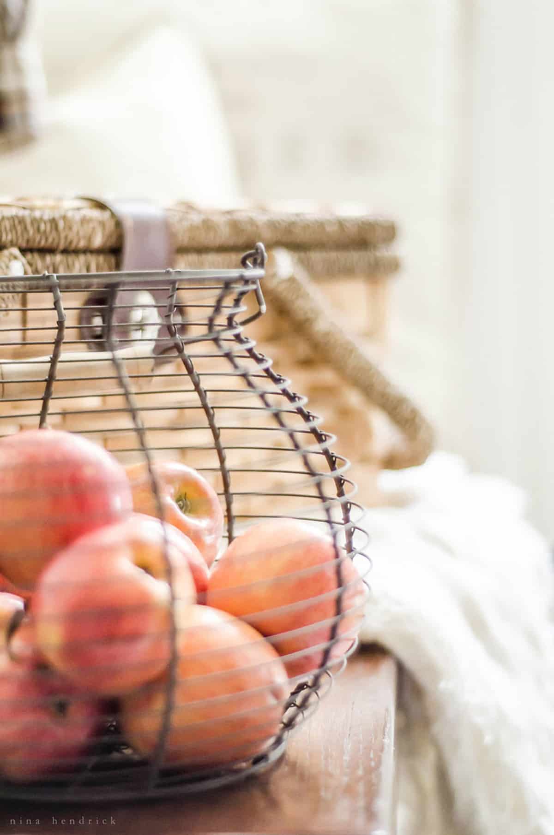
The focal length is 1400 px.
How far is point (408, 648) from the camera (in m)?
0.794
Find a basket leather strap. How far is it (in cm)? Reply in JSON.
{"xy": [143, 257], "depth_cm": 88.1}
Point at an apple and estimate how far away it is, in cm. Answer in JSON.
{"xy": [113, 604], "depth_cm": 56.2}
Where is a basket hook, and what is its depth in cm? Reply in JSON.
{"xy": [254, 264], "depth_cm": 68.8}
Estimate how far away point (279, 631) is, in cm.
62.5
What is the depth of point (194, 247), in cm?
94.8
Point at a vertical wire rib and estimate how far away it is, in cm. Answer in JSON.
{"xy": [167, 564], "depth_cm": 56.3}
